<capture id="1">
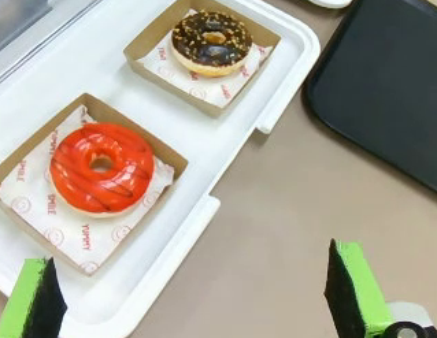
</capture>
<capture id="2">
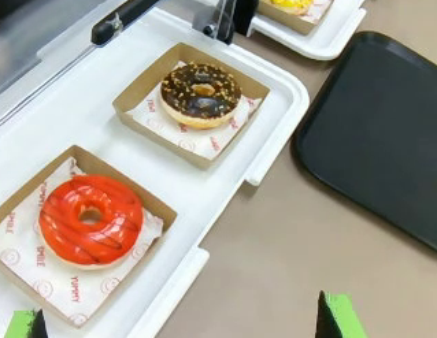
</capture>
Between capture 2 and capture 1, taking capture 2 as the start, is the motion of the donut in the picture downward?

no

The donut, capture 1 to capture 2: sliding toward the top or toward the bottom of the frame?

toward the bottom

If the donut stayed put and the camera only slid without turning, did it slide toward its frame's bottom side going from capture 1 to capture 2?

no

